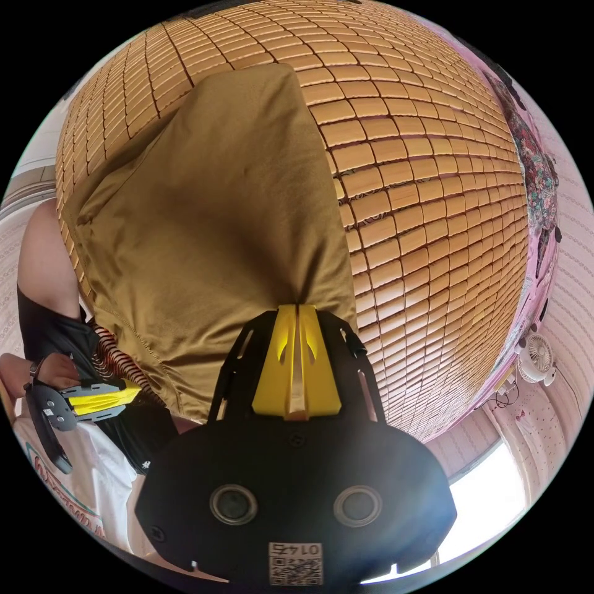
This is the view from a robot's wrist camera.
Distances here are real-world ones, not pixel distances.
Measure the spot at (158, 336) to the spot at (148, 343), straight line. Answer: Estimated: 2.6 cm.
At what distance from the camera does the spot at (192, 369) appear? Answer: 17.4 cm or so.
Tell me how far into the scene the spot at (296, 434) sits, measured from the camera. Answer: Approximately 4.5 cm.
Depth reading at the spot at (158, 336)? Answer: 16.2 cm, roughly.
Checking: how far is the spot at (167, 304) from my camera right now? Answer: It's roughly 14.5 cm from the lens.
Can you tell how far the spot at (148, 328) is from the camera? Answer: Around 15.7 cm.
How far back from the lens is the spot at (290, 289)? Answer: Around 14.0 cm.
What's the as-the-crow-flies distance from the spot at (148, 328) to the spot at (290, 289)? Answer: Looks like 17.4 cm.
